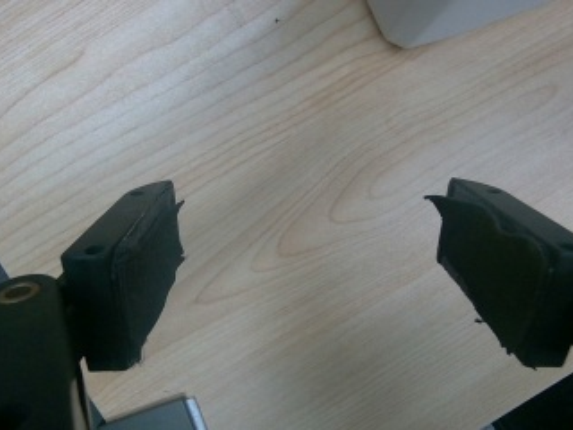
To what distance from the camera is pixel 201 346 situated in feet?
0.612

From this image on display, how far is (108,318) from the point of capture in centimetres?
7.5

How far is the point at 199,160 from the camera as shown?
18.1cm

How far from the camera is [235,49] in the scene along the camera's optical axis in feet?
0.586

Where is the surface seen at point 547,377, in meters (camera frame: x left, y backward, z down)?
(-0.132, -0.196, 0.082)

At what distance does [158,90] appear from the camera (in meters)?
0.178

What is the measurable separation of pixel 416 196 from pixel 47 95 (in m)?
0.179

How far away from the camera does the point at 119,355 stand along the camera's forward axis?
0.256 ft

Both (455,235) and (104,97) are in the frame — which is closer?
(455,235)

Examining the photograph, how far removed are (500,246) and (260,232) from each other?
0.118 meters

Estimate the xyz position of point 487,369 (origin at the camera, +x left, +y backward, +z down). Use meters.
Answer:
(-0.101, -0.195, 0.078)

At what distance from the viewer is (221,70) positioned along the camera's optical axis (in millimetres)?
179

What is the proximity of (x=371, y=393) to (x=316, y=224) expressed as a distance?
0.290 feet

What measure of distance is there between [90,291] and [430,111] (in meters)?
0.167

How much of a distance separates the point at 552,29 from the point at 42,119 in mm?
245

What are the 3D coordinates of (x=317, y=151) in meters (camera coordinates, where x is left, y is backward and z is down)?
(-0.015, -0.184, -0.030)

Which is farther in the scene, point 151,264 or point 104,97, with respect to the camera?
point 104,97

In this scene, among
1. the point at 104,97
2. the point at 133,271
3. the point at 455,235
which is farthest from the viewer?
the point at 104,97

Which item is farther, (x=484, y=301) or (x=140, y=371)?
(x=140, y=371)

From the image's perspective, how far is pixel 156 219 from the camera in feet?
0.306

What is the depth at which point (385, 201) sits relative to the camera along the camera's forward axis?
0.612ft

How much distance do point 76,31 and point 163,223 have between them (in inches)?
5.23

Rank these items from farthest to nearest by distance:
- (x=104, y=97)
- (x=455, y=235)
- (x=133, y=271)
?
(x=104, y=97) > (x=455, y=235) > (x=133, y=271)
